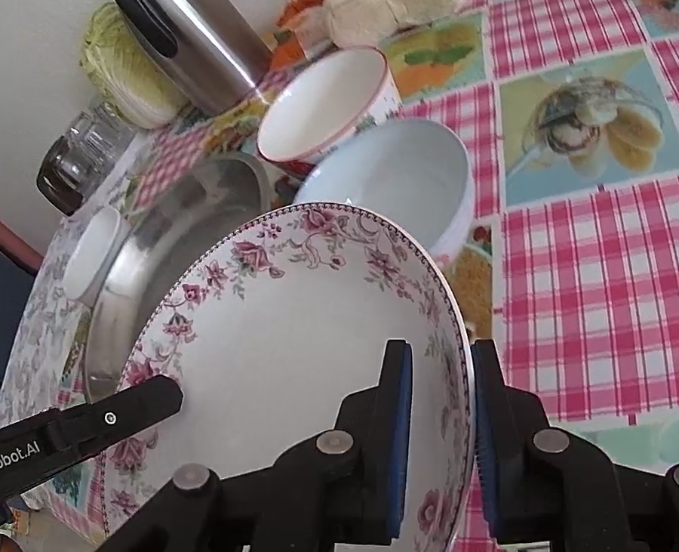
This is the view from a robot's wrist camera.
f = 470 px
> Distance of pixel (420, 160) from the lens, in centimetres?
~26.7 cm
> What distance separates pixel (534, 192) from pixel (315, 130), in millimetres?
~200 mm
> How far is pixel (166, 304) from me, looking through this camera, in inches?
~8.5 in
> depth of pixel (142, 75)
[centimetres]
~58.2 cm
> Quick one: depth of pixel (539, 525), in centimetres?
~6.4 cm
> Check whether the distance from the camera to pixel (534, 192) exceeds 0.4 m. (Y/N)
N
